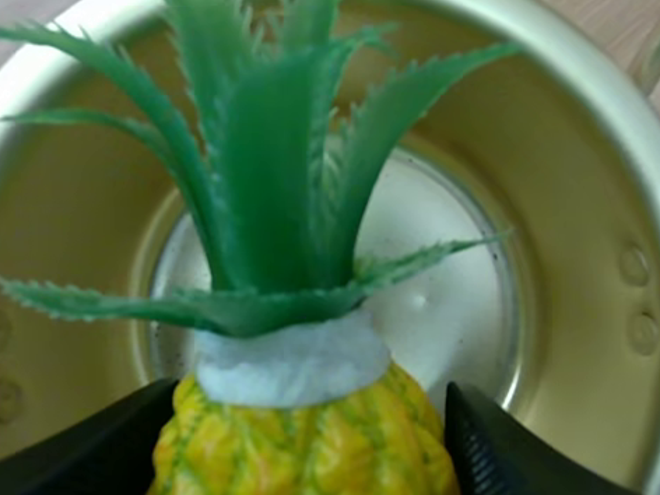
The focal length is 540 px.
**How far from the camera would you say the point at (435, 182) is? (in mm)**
About 174 millimetres

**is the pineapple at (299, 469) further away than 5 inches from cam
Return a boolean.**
False

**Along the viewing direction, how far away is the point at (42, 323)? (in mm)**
About 139 millimetres

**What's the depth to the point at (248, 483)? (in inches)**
About 3.1 inches

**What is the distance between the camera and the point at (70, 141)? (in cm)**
About 12.6 centimetres

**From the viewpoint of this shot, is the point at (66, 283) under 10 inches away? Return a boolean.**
True

